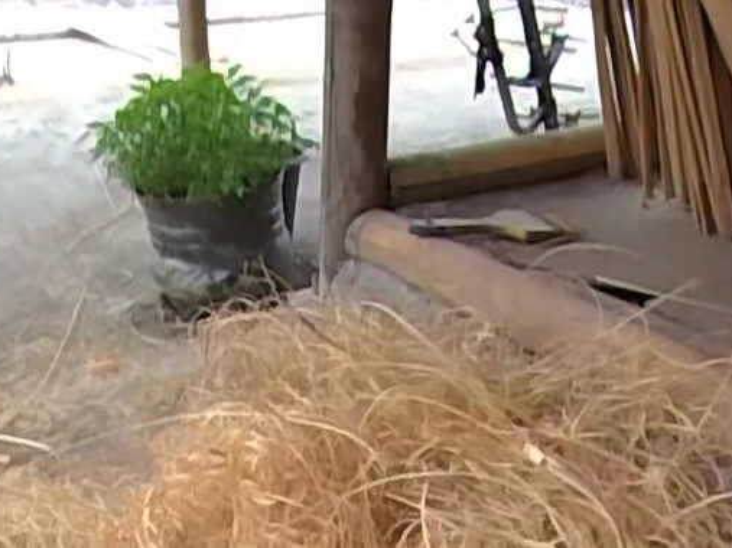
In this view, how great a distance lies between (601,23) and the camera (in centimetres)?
167.3

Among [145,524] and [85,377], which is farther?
[85,377]

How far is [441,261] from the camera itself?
1.121 metres

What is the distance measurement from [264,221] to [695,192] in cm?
65.9

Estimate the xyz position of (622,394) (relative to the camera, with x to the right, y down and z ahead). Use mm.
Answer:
(234, 110, 848)

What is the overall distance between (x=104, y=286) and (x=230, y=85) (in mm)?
446

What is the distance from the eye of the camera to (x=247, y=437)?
0.850 m

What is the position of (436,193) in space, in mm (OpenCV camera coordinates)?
(99, -112, 1304)

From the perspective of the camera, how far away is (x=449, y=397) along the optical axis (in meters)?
0.909

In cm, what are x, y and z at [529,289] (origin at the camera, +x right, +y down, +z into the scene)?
(18.6, 1.7, 106.4)

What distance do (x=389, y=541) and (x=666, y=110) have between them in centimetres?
87.2

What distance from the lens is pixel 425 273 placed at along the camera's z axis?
116.3 cm

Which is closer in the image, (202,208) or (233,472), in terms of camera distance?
(233,472)

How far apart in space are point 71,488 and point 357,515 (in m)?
0.274

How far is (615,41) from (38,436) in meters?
1.244

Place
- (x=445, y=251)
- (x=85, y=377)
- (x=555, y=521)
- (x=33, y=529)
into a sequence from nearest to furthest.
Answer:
(x=555, y=521), (x=33, y=529), (x=445, y=251), (x=85, y=377)

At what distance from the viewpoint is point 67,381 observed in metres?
1.334

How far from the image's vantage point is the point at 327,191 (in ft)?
4.232

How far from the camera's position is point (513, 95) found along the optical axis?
145.5cm

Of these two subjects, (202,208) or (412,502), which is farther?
(202,208)

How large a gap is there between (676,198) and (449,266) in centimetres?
45.7

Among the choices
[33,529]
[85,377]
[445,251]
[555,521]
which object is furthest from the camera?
[85,377]

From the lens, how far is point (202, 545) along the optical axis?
79.5 cm
